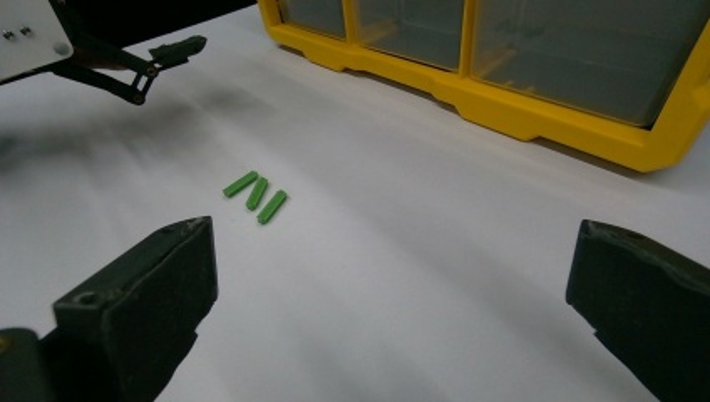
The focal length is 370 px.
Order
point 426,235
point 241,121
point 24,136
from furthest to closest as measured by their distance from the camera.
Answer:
point 24,136 → point 241,121 → point 426,235

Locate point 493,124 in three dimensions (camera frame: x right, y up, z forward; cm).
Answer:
(9.5, 5.2, 25.0)

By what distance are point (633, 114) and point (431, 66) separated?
13.8 cm

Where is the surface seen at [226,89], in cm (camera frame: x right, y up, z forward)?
(-12.7, 11.1, 36.2)

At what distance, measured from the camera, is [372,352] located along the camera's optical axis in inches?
5.97

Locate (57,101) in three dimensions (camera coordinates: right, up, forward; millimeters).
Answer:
(-329, 110, 400)

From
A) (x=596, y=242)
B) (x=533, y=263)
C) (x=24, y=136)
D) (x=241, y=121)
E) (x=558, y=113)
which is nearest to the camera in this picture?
(x=596, y=242)

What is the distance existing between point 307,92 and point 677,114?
26.0cm

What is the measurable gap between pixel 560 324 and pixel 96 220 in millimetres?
275

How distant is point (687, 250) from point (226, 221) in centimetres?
23.7

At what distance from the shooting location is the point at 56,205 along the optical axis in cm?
25.9

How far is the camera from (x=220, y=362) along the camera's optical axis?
0.16m

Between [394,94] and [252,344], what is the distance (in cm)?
22.7

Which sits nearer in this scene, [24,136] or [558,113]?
[558,113]

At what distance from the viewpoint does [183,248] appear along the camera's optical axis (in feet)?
0.24

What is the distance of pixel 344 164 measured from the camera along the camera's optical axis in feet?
0.81

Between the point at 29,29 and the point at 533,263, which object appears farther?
the point at 29,29

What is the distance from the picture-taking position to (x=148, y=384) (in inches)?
2.46

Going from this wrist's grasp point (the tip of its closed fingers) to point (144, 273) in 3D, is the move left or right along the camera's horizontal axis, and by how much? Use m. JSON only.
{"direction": "left", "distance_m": 0.045}

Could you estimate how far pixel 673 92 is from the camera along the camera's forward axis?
16.8cm

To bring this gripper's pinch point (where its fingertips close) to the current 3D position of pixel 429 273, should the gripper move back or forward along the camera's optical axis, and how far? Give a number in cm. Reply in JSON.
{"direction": "forward", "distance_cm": 6.3}

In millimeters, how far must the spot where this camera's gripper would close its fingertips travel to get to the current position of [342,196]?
113

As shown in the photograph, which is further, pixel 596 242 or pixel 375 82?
pixel 375 82

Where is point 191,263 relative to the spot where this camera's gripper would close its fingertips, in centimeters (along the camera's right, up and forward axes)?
(-4.3, -0.7, -3.6)

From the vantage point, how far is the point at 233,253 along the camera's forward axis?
202 millimetres

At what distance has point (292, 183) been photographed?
0.24 metres

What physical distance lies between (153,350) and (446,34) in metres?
0.26
